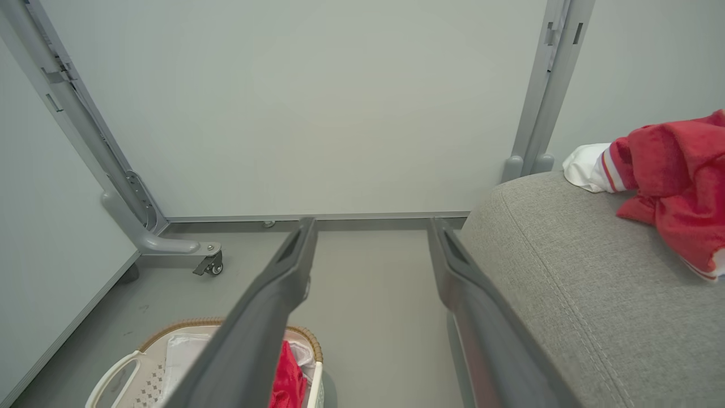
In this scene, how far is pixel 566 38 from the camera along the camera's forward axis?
507mm

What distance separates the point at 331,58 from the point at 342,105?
3.72 inches

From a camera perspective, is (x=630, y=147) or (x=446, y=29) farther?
(x=446, y=29)

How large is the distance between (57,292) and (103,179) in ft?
0.824

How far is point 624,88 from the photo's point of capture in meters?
0.541

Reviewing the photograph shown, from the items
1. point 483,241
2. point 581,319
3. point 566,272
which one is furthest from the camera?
point 483,241

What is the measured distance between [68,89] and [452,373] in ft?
3.187

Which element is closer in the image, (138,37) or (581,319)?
(581,319)

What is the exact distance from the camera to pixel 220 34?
528 mm

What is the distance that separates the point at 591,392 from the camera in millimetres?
192

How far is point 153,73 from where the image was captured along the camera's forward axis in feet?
1.893

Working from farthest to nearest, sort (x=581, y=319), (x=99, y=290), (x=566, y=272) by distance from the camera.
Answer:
(x=99, y=290), (x=566, y=272), (x=581, y=319)

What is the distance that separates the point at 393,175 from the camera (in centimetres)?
69.3

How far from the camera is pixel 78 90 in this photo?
23.04 inches

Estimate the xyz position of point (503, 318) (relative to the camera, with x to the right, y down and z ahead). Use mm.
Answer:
(34, 28, 66)

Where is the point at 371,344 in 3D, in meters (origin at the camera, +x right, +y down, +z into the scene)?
(0.018, 0.282, 0.550)

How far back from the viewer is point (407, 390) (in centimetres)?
47.9

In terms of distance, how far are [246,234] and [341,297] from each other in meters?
0.395

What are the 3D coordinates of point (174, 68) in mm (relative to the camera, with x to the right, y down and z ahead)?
(-395, -282, 569)

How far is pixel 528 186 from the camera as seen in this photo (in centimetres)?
36.5

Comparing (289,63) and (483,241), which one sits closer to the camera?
(483,241)

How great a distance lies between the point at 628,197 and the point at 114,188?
0.938m

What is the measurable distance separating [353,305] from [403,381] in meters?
0.186
